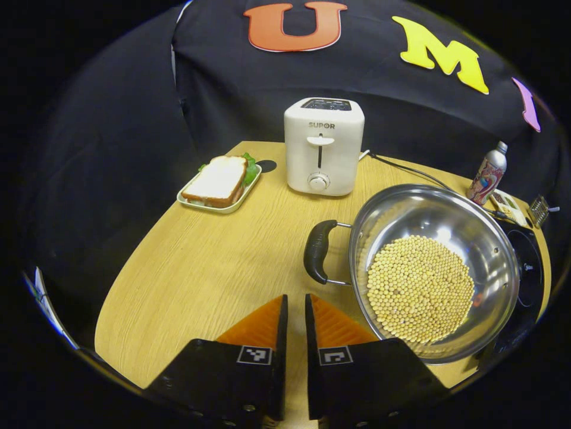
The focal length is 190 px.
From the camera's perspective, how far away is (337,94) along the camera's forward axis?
0.436 m

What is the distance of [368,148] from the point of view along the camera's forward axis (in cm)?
53.6

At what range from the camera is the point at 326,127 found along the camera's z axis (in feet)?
0.747

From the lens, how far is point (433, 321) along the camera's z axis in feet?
0.459

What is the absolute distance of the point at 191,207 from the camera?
1.081ft

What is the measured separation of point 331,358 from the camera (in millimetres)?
58

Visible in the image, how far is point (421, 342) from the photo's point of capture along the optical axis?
4.92 inches

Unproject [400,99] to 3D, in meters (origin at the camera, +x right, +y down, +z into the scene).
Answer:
(0.328, -0.391, 0.386)

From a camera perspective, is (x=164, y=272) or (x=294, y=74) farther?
(x=294, y=74)

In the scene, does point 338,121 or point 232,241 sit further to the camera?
point 232,241

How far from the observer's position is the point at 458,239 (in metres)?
0.204

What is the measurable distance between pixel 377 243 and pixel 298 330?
0.521 ft

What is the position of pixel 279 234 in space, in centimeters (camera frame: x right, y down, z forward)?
(-0.8, 3.3, 27.4)

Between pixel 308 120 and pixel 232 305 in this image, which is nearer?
pixel 232 305

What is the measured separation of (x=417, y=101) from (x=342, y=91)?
0.766 feet

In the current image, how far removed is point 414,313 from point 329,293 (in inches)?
4.43

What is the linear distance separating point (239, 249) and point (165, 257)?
0.128 m
